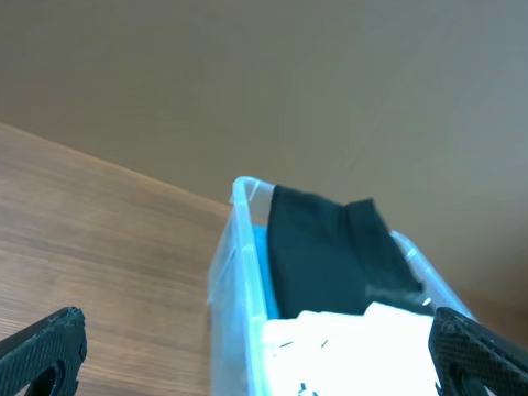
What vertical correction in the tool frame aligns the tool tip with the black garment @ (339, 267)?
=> 6.2 in down
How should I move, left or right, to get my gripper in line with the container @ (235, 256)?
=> left
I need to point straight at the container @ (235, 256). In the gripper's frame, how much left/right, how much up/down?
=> 0.9 in left, 4.5 in down
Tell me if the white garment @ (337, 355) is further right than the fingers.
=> yes
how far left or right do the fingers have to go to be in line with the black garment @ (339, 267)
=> 3.2 in right
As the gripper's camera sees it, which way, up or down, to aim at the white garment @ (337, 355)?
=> down
